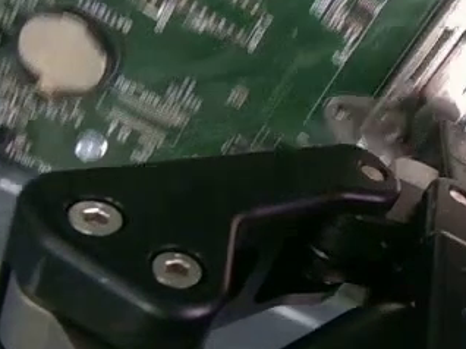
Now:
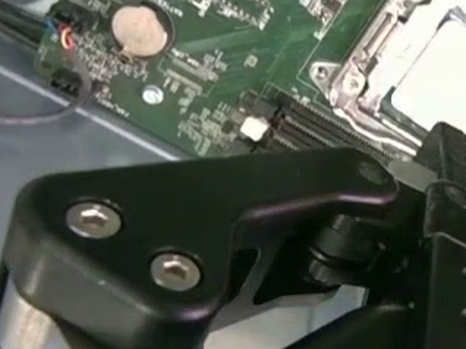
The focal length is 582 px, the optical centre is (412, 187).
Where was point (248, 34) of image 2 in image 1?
[232, 57]
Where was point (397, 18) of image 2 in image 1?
[462, 33]
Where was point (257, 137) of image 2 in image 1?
hidden
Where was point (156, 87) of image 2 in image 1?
[96, 135]
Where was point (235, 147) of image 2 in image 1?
hidden
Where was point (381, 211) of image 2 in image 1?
on the gripper
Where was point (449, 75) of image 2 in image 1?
out of view
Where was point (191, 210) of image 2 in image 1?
on the gripper
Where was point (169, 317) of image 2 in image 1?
on the gripper
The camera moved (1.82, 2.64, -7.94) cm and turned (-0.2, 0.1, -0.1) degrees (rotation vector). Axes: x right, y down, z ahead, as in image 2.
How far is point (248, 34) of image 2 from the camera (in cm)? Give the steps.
Match in image 1: (232, 57)
Lens distortion: small
Without the rotation = (232, 57) rotated by (0.2, -0.1, 0.1) degrees = (231, 54)
Shift in y = 54 - 34 = 20 px
Pixels from centre = 54 - 187 = -133 px
Depth = (focal length · move down - pixels from centre · move ahead) / shift = (582 · 2.64 - (-133) · (-7.94)) / 20 = (1536.48 - 1056.02) / 20 = 480.46 / 20 = 24.0 cm
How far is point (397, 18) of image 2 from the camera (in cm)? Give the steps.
Match in image 1: (462, 33)
Lens distortion: small
Without the rotation = (462, 33) rotated by (0.2, -0.1, 0.1) degrees = (461, 31)
Shift in x = 461 - 397 = 64 px
Pixels from centre = 461 - 412 = 49 px
Depth = (focal length · move right - pixels from centre · move ahead) / shift = (582 · 1.82 - 49 · (-7.94)) / 64 = (1059.24 - (-389.06)) / 64 = 1448.3 / 64 = 22.6 cm
